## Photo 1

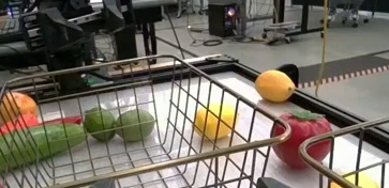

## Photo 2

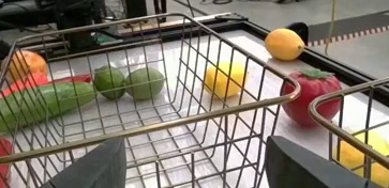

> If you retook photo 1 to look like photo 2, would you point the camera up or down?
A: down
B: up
A
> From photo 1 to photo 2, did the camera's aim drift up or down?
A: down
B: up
A
